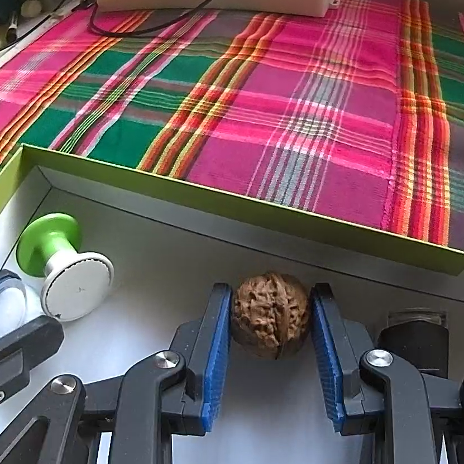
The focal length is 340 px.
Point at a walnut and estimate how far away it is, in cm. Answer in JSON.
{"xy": [271, 317], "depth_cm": 10.4}
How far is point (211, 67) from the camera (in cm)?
22.3
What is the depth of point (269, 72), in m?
0.216
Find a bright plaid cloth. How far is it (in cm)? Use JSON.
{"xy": [383, 114], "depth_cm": 19.3}
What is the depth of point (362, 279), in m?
0.132
